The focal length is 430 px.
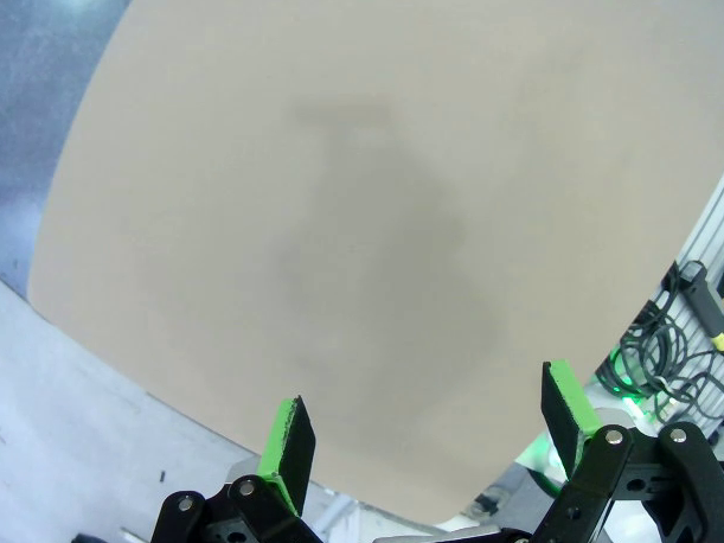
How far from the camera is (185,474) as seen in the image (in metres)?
1.630

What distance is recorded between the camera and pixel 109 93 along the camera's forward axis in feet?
1.104

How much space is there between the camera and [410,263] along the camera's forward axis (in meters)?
0.385

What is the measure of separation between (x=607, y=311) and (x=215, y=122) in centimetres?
42.1

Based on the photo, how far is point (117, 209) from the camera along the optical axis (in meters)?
0.372

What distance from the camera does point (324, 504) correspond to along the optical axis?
1.640 meters

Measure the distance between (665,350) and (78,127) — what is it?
780 mm

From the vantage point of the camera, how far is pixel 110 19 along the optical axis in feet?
3.602

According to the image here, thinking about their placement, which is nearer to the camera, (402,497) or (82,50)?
(402,497)

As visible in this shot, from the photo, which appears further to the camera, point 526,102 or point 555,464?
point 555,464

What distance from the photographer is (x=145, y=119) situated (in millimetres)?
345

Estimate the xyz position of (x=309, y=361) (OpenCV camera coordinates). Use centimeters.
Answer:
(-5.1, 8.8, 41.7)

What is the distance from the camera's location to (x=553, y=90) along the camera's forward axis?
13.07 inches

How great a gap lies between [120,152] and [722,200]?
784 mm

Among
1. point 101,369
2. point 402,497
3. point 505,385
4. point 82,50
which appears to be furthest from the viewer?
point 101,369

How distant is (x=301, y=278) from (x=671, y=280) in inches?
20.19

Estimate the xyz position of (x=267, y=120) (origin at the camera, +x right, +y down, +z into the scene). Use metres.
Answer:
(-0.081, -0.129, 0.347)

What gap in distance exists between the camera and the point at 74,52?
3.711ft

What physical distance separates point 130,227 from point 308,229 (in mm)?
178

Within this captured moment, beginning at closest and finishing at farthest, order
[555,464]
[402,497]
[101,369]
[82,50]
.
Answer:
[402,497] < [555,464] < [82,50] < [101,369]

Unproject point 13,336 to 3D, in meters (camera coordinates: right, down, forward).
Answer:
(-1.560, 0.280, 1.461)

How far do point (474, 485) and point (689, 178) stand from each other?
16.86 inches

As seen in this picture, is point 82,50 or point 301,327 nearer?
point 301,327
